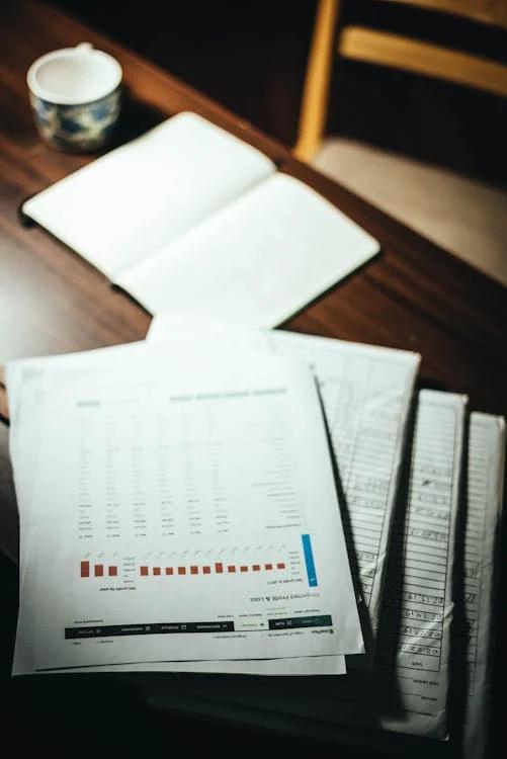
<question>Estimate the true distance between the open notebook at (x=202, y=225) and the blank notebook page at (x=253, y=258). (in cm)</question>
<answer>The estimated distance from the blank notebook page at (x=253, y=258) to the open notebook at (x=202, y=225) is 5.3 cm.</answer>
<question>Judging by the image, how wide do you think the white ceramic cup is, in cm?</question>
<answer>To fit around the white ceramic cup, the fingers should spread 8.1 cm.</answer>
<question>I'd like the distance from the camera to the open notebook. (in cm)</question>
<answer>The camera's distance to the open notebook comes out to 86.4 cm.</answer>
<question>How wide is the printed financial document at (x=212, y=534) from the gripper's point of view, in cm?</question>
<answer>In reality, the printed financial document at (x=212, y=534) is 18.9 cm wide.</answer>
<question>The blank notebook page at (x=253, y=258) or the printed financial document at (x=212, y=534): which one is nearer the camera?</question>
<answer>In the comparison between the blank notebook page at (x=253, y=258) and the printed financial document at (x=212, y=534), the closer to the camera is the printed financial document.</answer>
